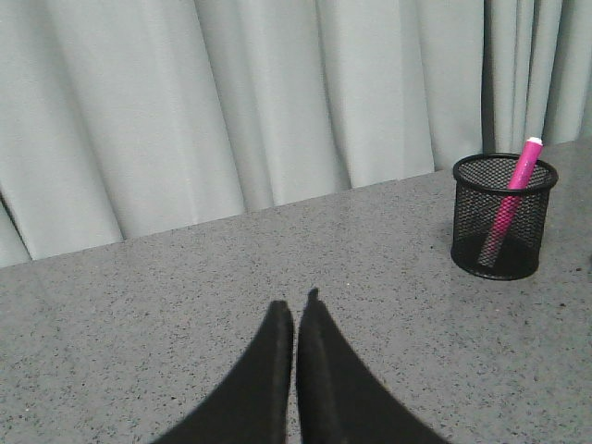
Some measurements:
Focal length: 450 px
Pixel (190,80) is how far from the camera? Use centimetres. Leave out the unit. 50.0
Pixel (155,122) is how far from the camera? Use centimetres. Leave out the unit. 53.8
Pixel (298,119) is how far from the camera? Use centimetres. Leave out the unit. 58.2
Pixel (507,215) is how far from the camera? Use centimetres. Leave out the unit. 40.1
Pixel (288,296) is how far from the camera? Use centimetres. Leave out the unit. 44.6
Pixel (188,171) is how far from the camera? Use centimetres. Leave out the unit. 54.9
